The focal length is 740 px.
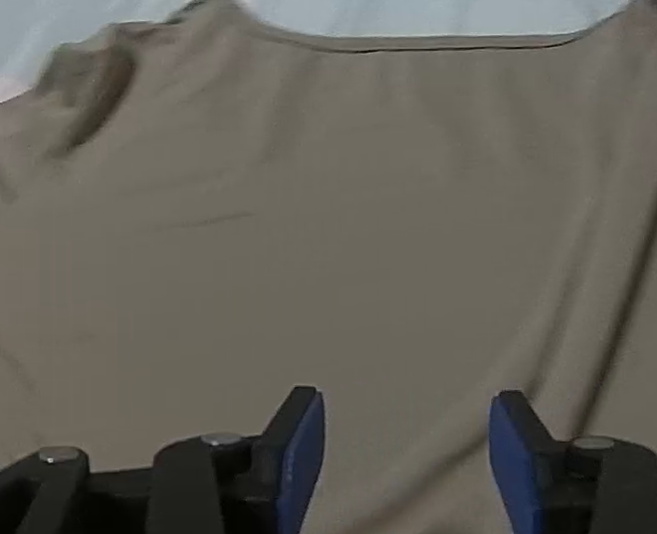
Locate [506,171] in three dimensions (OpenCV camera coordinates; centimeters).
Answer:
(6.9, -3.7, 28.4)

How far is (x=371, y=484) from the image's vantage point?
0.243m

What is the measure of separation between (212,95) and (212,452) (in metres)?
0.306

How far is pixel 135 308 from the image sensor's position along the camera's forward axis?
12.86 inches

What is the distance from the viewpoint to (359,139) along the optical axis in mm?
323

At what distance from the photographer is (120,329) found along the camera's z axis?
325 mm

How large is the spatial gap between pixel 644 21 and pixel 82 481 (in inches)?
11.28

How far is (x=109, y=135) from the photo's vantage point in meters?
0.397

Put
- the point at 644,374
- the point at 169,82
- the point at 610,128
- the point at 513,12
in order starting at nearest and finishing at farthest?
the point at 644,374, the point at 610,128, the point at 513,12, the point at 169,82

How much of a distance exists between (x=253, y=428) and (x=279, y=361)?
0.028 metres

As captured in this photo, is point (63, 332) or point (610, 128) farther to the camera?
point (63, 332)

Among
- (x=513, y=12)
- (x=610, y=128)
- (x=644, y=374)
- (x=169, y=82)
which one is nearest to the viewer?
(x=644, y=374)

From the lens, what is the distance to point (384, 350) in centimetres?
26.7

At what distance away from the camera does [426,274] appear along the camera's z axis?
275mm

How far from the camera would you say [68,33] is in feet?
1.595

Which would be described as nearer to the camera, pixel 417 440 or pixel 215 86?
pixel 417 440

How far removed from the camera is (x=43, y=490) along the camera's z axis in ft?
0.267

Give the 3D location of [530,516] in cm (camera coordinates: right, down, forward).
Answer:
(2.6, 3.3, 9.1)

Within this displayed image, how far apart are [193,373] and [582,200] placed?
16.6 cm

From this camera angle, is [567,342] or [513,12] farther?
[513,12]

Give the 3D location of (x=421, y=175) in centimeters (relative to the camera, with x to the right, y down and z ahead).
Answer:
(3.8, -3.7, 30.0)

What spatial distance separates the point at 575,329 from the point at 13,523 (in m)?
0.195

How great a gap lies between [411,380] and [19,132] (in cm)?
30.4
